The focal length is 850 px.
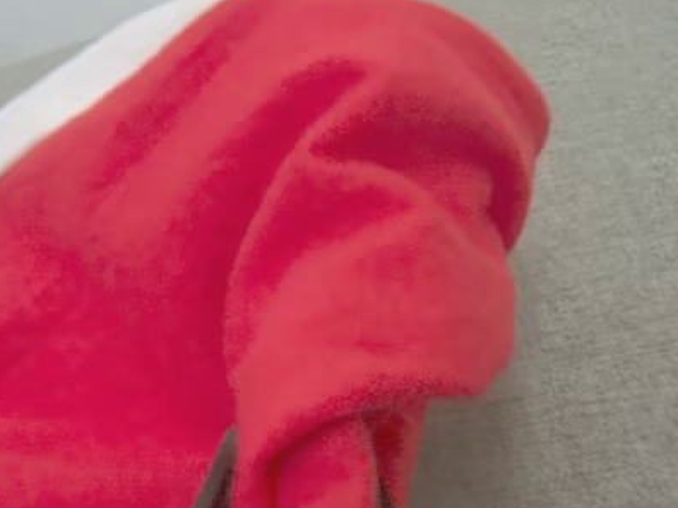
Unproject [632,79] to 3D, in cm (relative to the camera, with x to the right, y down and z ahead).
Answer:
(6.6, -3.8, 20.1)

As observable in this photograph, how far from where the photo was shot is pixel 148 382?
5.49 inches

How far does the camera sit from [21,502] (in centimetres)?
13.3

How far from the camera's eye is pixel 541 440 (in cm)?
13.0

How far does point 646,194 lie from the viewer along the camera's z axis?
0.551 ft

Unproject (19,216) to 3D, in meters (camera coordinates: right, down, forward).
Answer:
(-0.055, -0.006, 0.148)

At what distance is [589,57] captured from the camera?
0.698 feet

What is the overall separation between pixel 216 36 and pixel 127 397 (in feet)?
0.195

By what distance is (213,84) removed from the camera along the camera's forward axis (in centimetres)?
12.7

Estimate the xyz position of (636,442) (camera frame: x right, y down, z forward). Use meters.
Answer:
(0.045, 0.028, 0.126)

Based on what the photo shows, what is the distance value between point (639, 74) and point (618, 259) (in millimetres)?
63

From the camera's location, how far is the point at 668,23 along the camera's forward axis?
0.217m

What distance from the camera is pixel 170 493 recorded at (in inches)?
5.06

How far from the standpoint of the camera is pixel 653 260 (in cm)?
15.4
